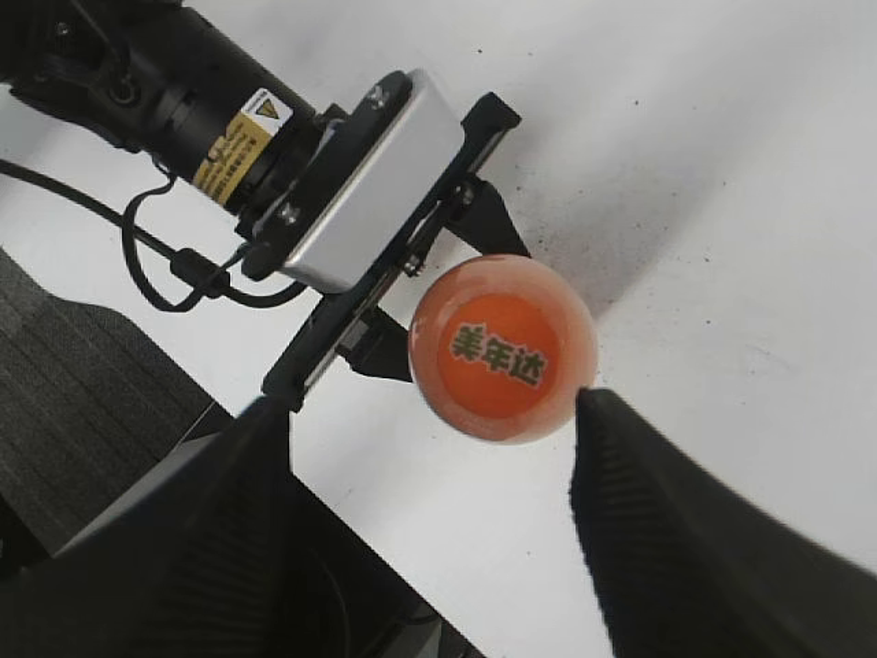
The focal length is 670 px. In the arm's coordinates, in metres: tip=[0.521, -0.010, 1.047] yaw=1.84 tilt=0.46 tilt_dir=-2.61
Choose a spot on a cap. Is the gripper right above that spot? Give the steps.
Cap: pixel (506, 347)
Going straight down, the gripper lands at: (451, 415)
Offset right in the image: about 0.013 m
Offset up in the image: about 0.016 m
Image right, in the arm's axes = (cos(yaw), sin(yaw)) = (cos(1.84), sin(1.84)) = (-0.266, 0.964)
Image up, in the arm's axes = (-sin(yaw), cos(yaw)) = (-0.964, -0.266)
Move = offset right * image right + offset up * image up = 0.013 * (-0.266, 0.964) + 0.016 * (-0.964, -0.266) = (-0.019, 0.008) m
New position = tip + move = (0.521, -0.010) + (-0.019, 0.008) = (0.502, -0.002) m
Length of the move = sqrt((-0.019)^2 + 0.008^2) = 0.021 m
Lined up (within 0.02 m)? 0.021 >= 0.02, so no
